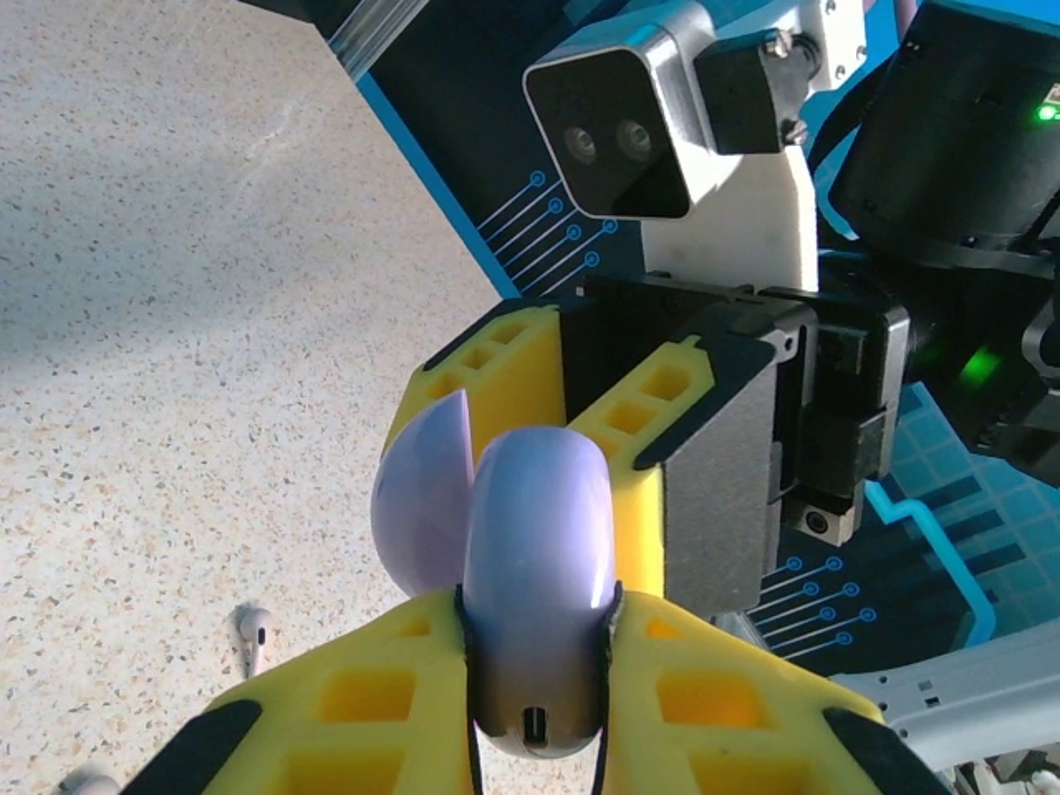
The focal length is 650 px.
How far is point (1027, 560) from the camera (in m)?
0.67
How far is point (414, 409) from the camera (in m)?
0.16
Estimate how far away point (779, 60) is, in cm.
13.2
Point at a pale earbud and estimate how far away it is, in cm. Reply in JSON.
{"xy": [255, 625], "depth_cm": 30.6}
